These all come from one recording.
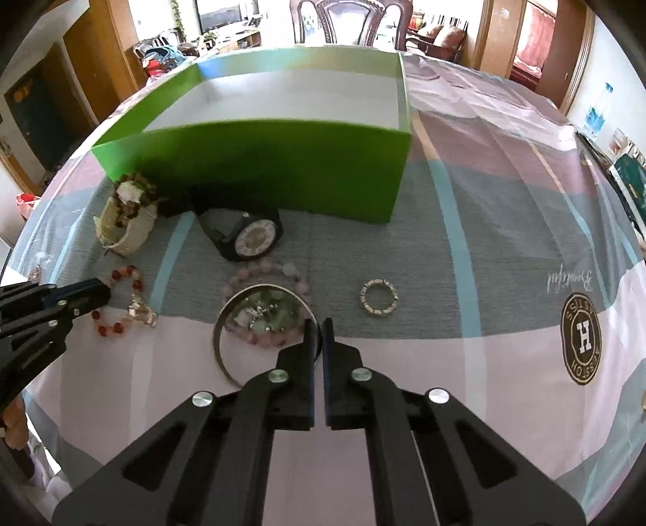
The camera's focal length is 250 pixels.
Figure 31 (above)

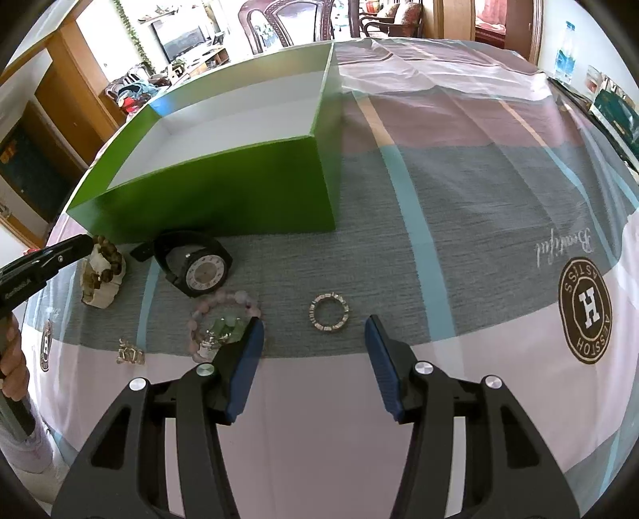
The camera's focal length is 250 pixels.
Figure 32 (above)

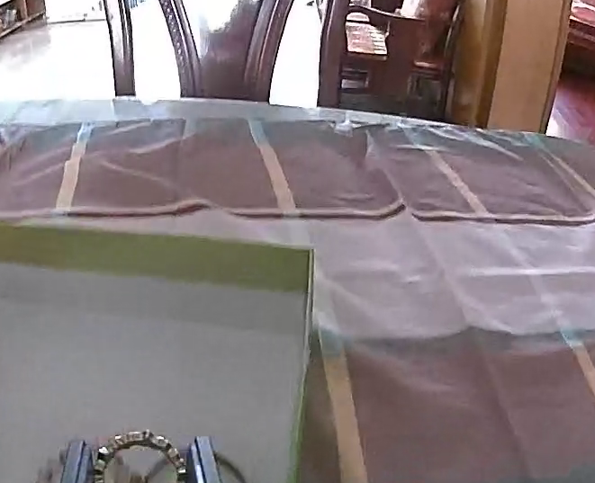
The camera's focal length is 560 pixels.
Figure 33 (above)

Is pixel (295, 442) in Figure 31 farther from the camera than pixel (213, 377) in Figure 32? yes
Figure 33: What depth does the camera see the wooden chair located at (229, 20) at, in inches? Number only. 36.5
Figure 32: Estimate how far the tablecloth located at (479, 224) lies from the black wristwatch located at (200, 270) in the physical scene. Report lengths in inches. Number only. 7.3
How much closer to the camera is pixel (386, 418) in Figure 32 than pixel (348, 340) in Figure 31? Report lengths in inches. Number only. 1.1
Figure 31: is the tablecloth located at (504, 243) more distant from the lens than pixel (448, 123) no
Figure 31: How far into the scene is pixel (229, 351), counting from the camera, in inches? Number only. 5.0
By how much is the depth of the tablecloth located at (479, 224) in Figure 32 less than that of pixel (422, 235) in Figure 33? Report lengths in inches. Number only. 13.4
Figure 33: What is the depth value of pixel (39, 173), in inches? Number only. 20.5
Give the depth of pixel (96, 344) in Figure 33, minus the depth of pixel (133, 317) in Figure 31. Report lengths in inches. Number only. 8.2
